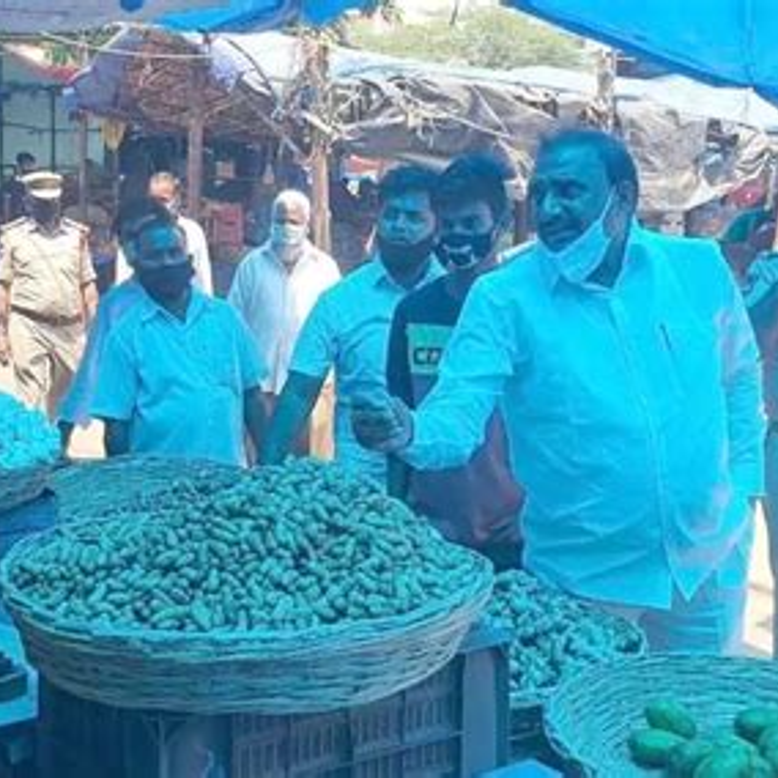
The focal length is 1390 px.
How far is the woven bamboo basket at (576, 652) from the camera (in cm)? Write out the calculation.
Edge pixels: (509, 697), (640, 630)
Actual size ≈ 27.0 cm
Apparent size = √((640 − 509)² + (697 − 630)²) = 147 px
Distance = focal length × actual size ÷ apparent size = 1390 × 27.0 ÷ 147 = 255.3 cm
